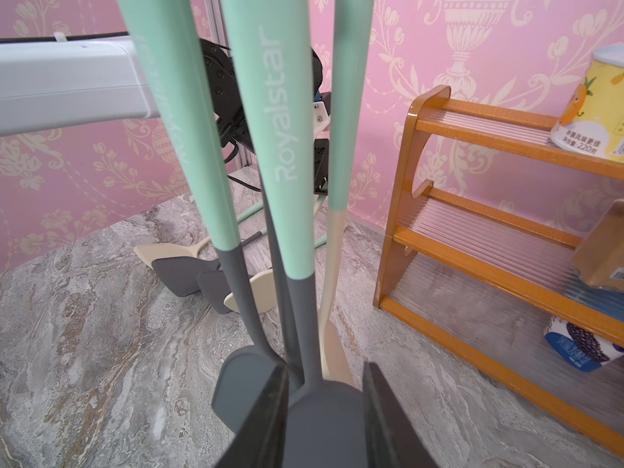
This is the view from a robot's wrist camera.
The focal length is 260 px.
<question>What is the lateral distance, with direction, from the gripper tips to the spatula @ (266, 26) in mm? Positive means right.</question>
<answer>-13</answer>
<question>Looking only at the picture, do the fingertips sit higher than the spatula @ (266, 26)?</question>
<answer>no</answer>
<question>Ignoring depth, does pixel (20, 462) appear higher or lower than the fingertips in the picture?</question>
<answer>lower</answer>
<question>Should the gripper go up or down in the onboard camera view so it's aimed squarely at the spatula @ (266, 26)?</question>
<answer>up</answer>
